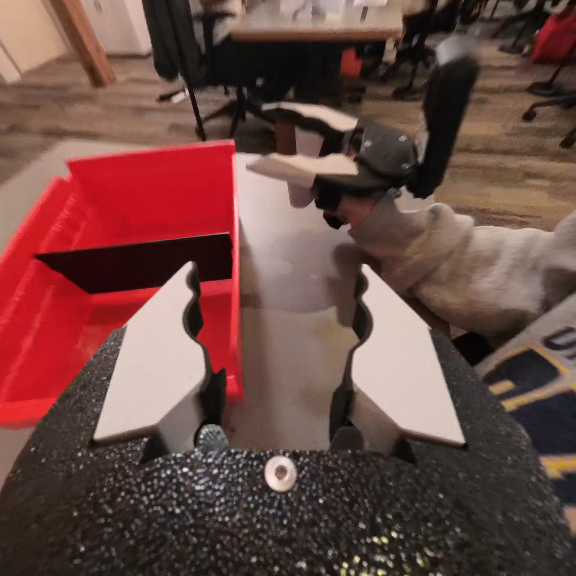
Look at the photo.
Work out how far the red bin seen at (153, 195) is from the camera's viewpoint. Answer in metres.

approx. 0.364 metres

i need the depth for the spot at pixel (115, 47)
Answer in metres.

approx. 3.255 metres

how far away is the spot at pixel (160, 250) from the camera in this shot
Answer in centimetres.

approx. 27.0 centimetres

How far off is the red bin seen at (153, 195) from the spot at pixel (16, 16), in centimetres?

approx. 488.5 centimetres

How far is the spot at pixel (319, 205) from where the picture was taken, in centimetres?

approx. 27.9 centimetres

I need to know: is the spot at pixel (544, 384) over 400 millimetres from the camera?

nope

